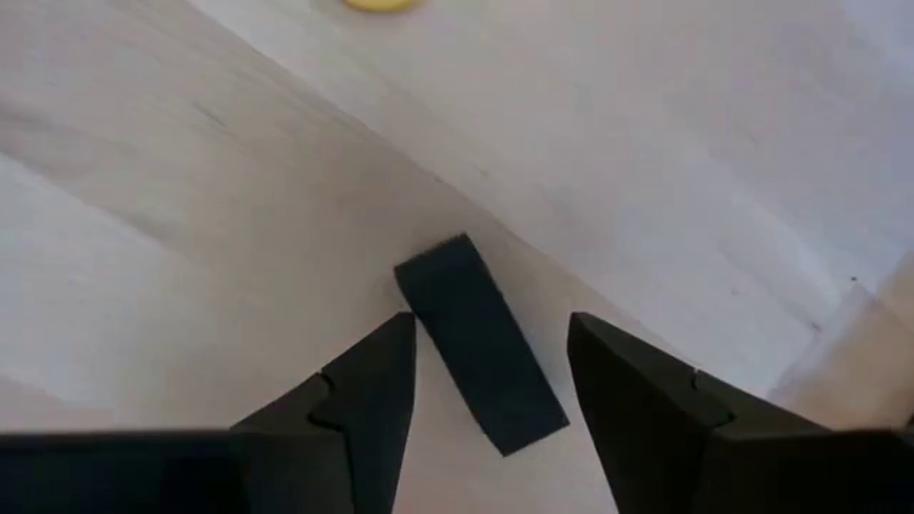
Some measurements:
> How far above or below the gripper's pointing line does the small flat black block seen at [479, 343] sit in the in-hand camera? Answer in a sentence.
The small flat black block seen at [479, 343] is 4 mm down.
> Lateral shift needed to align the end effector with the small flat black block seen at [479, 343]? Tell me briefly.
Looks like 5 mm to the left.
